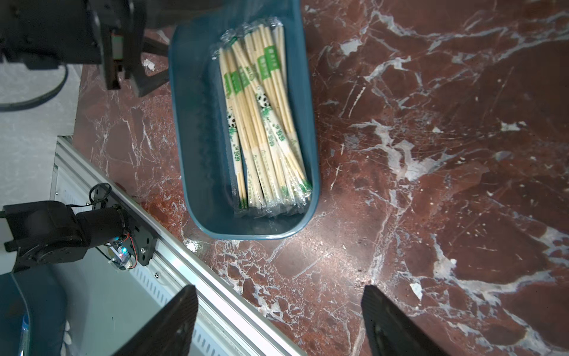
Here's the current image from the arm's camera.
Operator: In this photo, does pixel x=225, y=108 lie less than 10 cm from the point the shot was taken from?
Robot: Nope.
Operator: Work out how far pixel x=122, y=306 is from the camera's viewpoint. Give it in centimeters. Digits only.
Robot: 43.2
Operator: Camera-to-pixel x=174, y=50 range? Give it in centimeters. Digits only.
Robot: 23.1
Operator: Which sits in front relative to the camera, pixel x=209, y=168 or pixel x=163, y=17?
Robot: pixel x=163, y=17
